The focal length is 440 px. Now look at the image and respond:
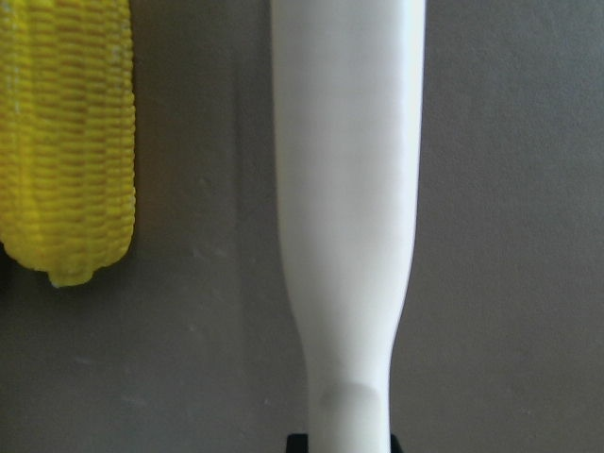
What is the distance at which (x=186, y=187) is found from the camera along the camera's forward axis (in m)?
0.220

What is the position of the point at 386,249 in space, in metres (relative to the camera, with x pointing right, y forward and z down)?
(0.021, 0.108, 0.006)

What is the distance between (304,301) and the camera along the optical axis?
0.112 m

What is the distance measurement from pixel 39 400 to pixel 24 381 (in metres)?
0.014

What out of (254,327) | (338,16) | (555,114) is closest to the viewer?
(338,16)

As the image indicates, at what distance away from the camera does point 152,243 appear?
0.228 meters

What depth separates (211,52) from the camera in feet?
0.667

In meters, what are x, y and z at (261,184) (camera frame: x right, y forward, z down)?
(-0.020, 0.218, -0.020)

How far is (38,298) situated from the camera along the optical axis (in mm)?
238

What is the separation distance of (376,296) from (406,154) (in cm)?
3.7

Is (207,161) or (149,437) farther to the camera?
(149,437)

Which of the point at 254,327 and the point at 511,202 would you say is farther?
the point at 254,327

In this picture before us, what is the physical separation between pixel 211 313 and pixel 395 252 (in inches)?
5.97

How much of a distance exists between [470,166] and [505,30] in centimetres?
6.3

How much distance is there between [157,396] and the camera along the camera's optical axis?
9.84 inches

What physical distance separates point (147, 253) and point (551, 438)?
0.825 feet

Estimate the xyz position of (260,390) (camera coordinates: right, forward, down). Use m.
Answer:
(-0.023, 0.247, 0.094)

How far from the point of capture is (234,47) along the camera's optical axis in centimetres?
20.2

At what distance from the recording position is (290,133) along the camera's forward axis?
0.357 feet

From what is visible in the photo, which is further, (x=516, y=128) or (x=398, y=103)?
(x=516, y=128)

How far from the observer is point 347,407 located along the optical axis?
0.360 feet

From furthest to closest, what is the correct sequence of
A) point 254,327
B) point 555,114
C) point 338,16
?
point 254,327 → point 555,114 → point 338,16

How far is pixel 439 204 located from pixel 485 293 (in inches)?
2.19
